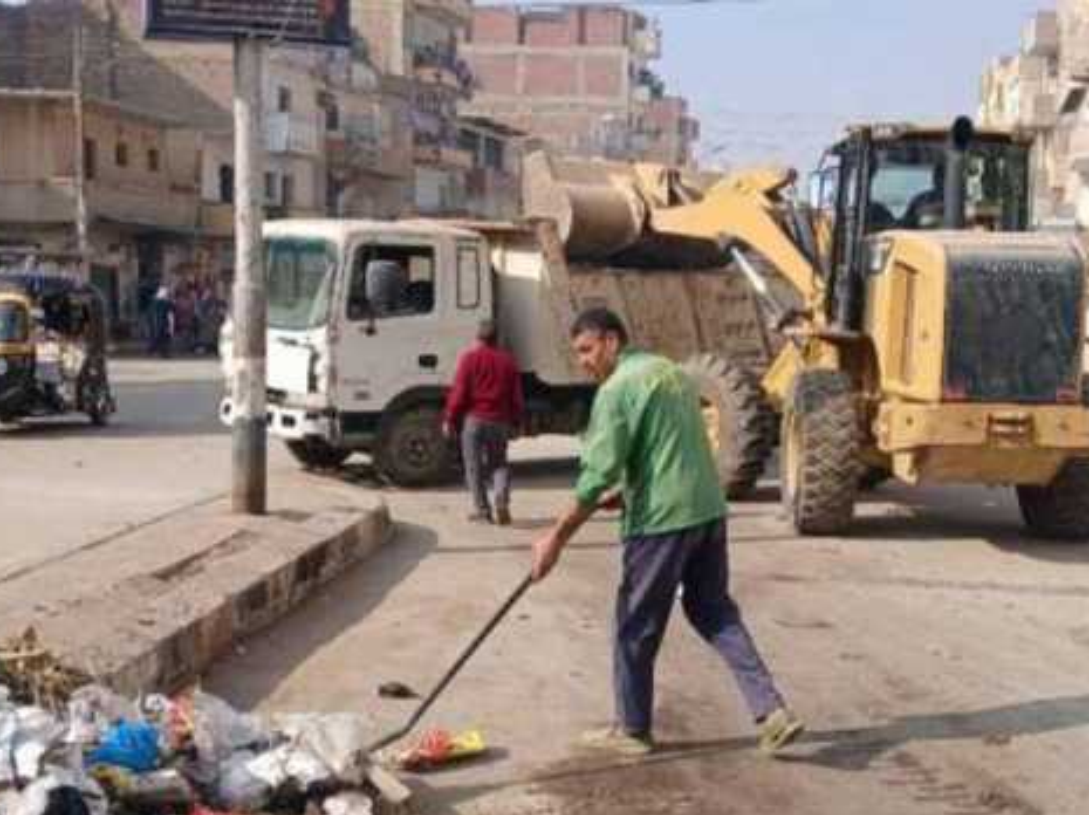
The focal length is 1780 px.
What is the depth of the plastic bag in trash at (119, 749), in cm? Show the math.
Endpoints: (86, 752), (161, 752)
Physical size ≈ 23.8 cm
Apparent size = 161 − 86 = 75 px
Depth = focal length × physical size / apparent size = 1780 × 23.8 / 75 = 564.9 cm
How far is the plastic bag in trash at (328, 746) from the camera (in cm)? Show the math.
Endpoints: (276, 726), (365, 726)
Physical size ≈ 30.2 cm
Apparent size = 365 − 276 = 89 px
Depth = focal length × physical size / apparent size = 1780 × 30.2 / 89 = 604.0 cm
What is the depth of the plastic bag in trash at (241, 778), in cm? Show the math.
Endpoints: (243, 751), (243, 811)
Physical size ≈ 19.5 cm
Apparent size = 811 − 751 = 60 px
Depth = focal length × physical size / apparent size = 1780 × 19.5 / 60 = 578.5 cm
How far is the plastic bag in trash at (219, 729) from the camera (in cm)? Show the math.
Endpoints: (191, 742), (263, 719)
Physical size ≈ 25.7 cm
Apparent size = √((263 − 191)² + (742 − 719)²) = 76 px
Depth = focal length × physical size / apparent size = 1780 × 25.7 / 76 = 601.9 cm
